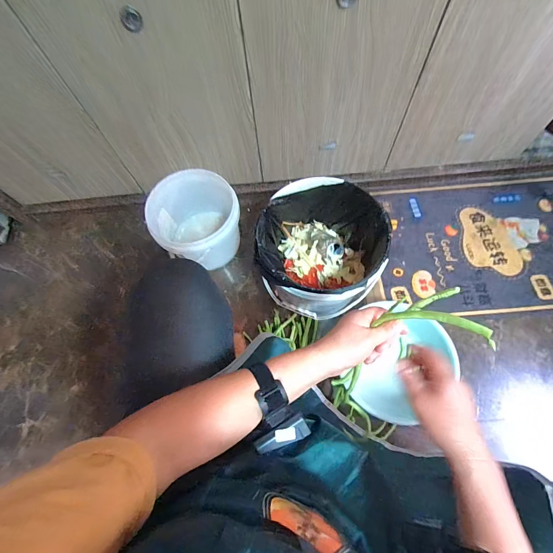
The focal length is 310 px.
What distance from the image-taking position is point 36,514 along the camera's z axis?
19.8cm

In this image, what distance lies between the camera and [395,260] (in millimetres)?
1001

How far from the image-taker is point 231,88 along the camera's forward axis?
748mm

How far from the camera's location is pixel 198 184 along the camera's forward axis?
1030 mm

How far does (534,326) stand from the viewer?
35.67 inches

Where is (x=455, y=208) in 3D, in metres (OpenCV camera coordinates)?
(0.618, -0.236, 1.075)

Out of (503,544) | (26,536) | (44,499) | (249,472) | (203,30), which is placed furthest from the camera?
(203,30)

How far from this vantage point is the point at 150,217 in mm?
899

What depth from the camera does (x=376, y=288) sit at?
944mm

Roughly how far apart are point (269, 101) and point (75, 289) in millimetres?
830

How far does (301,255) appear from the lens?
0.870 metres

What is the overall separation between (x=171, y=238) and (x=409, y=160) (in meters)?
0.817

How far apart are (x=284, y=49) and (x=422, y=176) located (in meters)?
0.652

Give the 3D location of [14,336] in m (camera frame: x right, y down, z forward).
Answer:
(-0.777, 0.179, 0.922)

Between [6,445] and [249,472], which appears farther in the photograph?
[6,445]

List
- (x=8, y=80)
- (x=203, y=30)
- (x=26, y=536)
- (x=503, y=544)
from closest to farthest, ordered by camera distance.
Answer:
(x=26, y=536) < (x=503, y=544) < (x=203, y=30) < (x=8, y=80)

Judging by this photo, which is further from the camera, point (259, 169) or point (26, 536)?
point (259, 169)

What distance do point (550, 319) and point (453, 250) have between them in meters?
0.322

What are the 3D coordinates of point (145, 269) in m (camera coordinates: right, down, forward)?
(-0.458, -0.026, 1.087)

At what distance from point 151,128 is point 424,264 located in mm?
897

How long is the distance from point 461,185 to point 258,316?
2.797 ft

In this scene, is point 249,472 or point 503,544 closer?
point 503,544

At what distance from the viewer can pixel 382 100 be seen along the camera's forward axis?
2.649 ft
